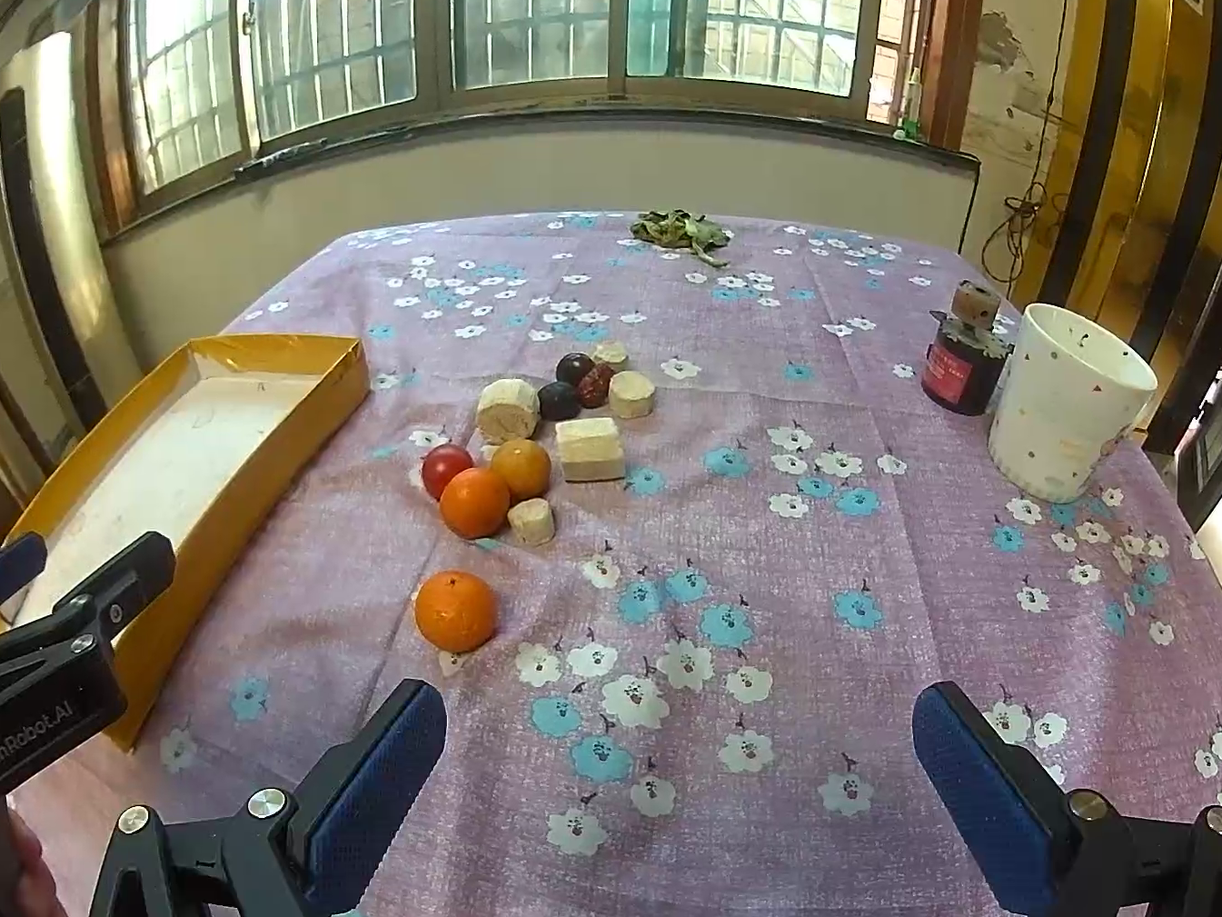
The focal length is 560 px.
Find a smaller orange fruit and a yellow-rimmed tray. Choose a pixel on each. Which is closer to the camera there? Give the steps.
Smaller orange fruit: pixel (521, 463), depth ≈ 27.4 cm
Yellow-rimmed tray: pixel (208, 405), depth ≈ 34.2 cm
Depths: 27.4 < 34.2
Closer: smaller orange fruit
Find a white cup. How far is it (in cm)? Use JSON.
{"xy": [1071, 389], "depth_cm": 25.1}
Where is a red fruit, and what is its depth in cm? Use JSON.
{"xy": [445, 463], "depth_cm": 27.3}
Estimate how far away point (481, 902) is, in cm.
15.2
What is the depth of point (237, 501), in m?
0.240
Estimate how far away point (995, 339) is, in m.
0.353
